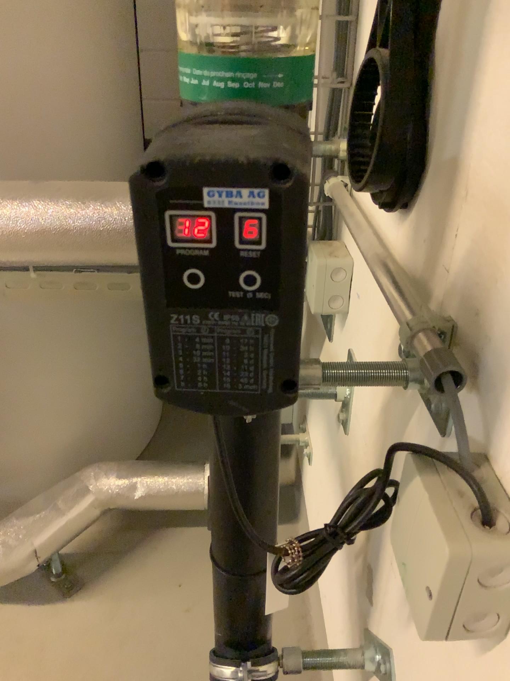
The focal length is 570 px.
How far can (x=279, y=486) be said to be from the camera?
57.6 inches

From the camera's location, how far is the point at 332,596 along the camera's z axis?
88 cm

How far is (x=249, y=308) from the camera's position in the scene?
25cm

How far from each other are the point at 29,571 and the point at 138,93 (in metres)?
1.04

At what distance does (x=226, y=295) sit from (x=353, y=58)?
52 cm

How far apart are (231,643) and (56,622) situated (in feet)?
2.25

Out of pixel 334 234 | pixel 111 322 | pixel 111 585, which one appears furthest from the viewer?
pixel 111 322

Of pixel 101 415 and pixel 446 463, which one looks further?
pixel 101 415

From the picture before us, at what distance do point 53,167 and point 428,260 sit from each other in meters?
0.80

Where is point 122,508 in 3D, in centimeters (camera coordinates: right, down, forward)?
(-28, 38, 122)

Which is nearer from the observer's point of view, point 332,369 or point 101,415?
point 332,369

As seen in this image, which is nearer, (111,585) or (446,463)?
(446,463)

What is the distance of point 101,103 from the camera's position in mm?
1097

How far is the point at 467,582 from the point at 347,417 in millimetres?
446

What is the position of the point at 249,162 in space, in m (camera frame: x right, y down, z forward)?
(0.00, -0.07, 0.22)

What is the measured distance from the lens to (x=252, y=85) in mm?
322

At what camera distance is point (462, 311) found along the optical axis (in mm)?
387

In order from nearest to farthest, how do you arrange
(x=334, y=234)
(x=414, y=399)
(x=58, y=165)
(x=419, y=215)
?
(x=419, y=215), (x=414, y=399), (x=334, y=234), (x=58, y=165)

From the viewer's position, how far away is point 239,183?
222 millimetres

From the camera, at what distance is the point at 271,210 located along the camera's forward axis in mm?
227

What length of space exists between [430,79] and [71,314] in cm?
91

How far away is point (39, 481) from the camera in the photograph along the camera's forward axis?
1264 millimetres

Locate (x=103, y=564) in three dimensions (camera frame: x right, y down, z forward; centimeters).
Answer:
(-32, 49, 121)
